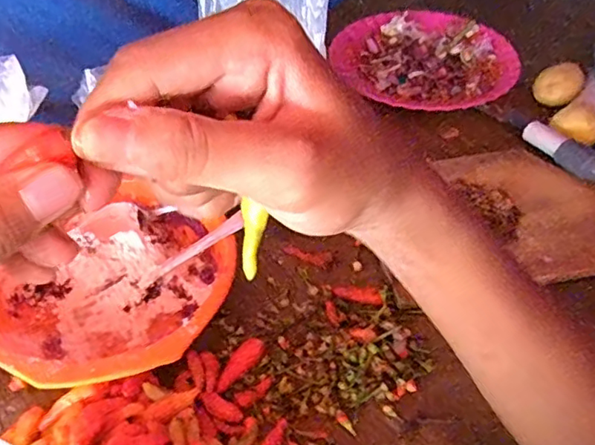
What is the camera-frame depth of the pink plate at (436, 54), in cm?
69.4
